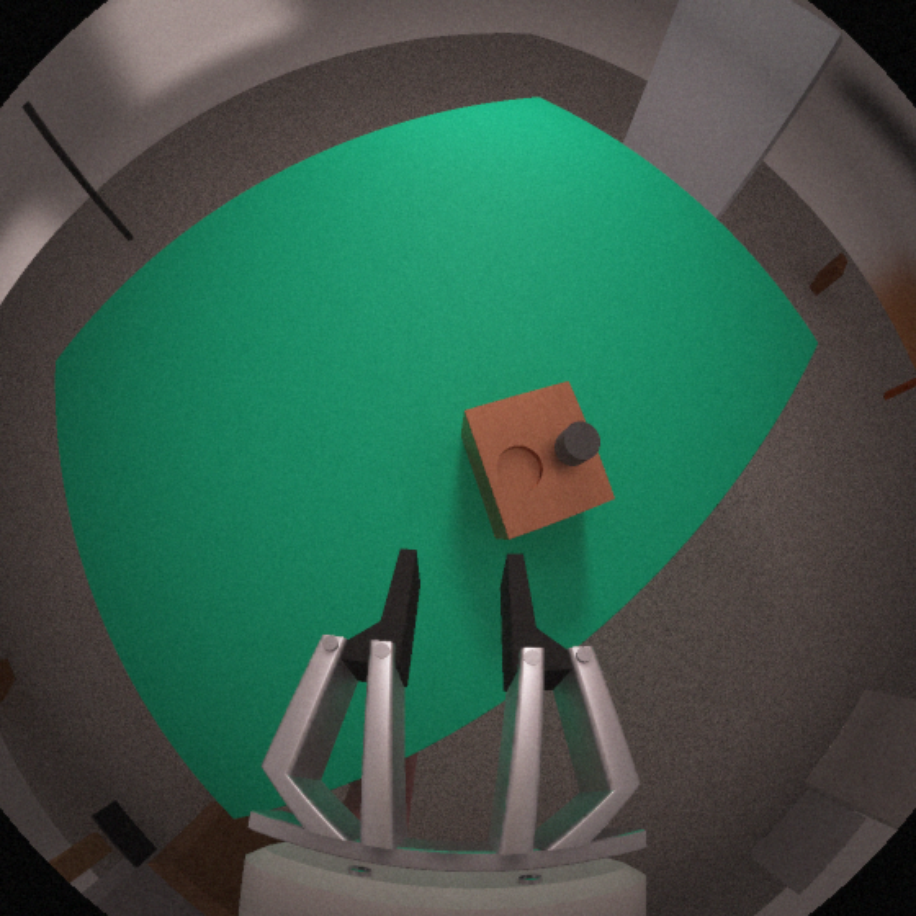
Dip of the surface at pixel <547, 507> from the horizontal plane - 0°
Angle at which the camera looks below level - 77°
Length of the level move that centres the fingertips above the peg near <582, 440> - 4 inches
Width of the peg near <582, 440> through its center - 1 inch
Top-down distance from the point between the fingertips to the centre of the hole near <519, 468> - 3 inches
